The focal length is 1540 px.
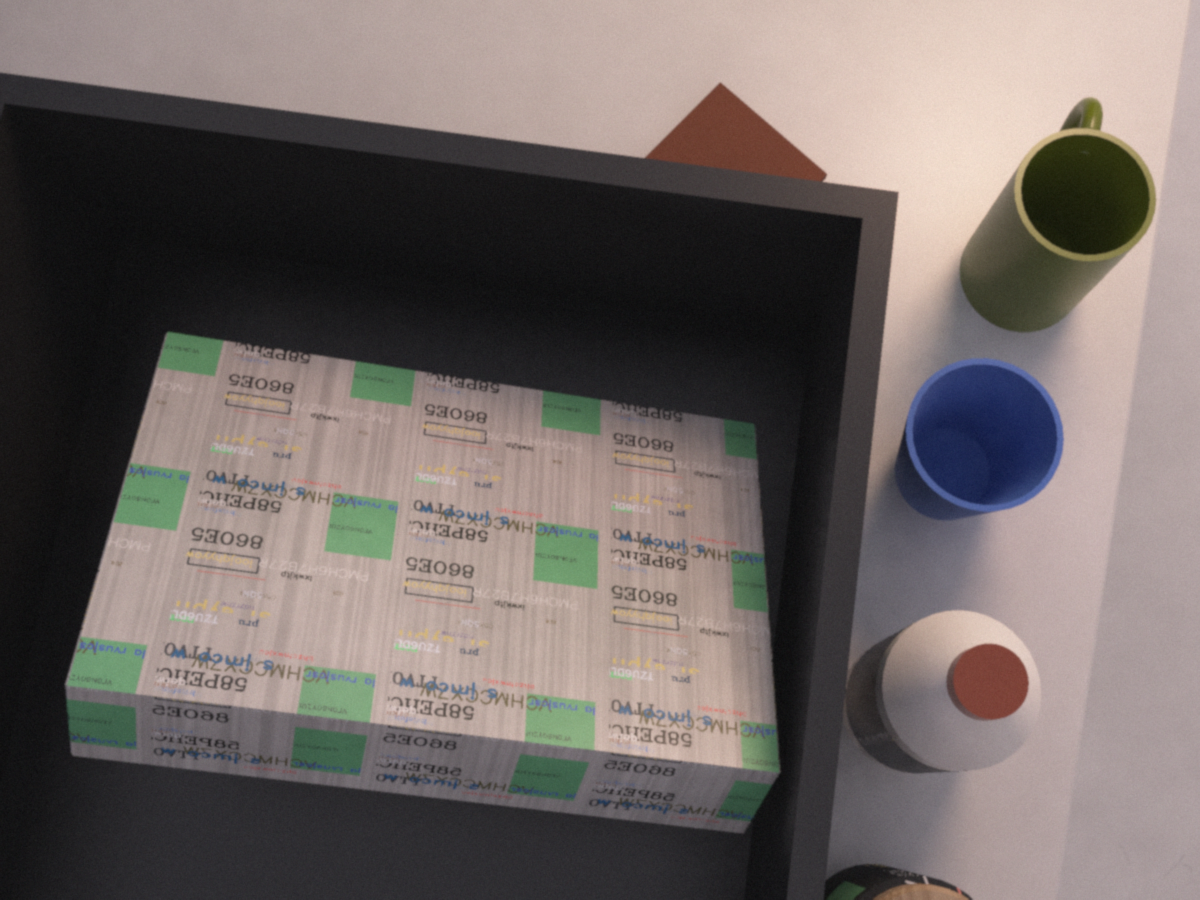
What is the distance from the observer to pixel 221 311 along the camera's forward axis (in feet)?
2.683

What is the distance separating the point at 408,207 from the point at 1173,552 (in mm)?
975

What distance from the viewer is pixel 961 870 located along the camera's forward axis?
758mm

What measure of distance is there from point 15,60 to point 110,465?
0.789 ft

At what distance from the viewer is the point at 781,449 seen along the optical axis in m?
0.801

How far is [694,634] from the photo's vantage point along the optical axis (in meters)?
0.666

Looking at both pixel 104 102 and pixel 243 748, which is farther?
pixel 104 102

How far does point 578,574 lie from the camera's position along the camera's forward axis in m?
0.674

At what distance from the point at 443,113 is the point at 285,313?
141 millimetres

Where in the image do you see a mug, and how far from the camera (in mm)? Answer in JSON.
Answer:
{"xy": [1071, 211], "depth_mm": 799}

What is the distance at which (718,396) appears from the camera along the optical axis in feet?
2.649

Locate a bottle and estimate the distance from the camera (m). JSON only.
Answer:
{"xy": [943, 695], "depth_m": 0.631}

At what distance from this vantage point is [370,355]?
813mm

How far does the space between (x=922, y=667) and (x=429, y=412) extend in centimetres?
25.1

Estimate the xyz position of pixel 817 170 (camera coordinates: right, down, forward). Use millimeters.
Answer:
(118, -151, 832)

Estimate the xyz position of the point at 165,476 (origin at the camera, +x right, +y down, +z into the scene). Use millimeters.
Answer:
(-187, 11, 661)

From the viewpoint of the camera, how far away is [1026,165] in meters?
0.718

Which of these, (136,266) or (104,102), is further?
(136,266)

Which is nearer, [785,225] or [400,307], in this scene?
[785,225]
